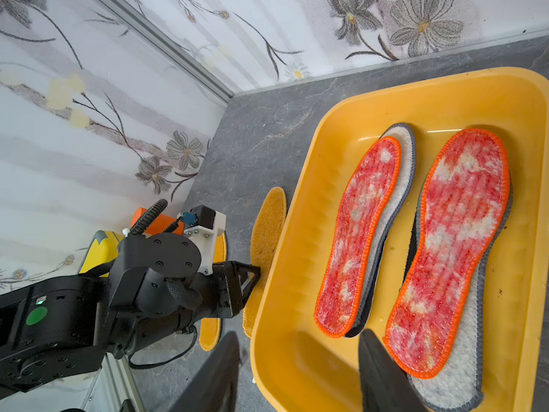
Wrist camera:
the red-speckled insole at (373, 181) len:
24.0 centimeters
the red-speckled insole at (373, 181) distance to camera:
32.8 centimeters
